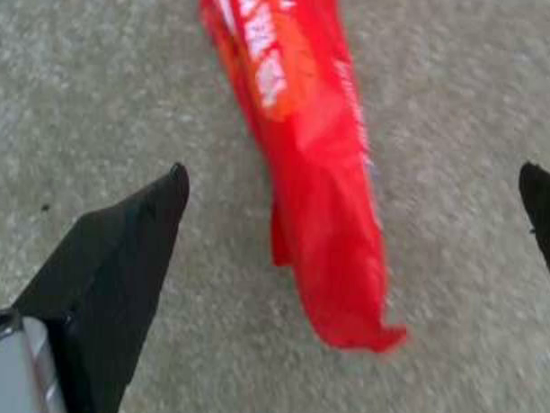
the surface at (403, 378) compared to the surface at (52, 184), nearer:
the surface at (403, 378)
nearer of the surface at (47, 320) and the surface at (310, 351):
the surface at (47, 320)
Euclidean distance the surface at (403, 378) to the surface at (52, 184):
18.4 centimetres
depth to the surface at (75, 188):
22.5 centimetres
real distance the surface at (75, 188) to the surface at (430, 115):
17.6 centimetres
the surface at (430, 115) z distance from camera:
20.1 centimetres
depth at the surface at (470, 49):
20.0 centimetres
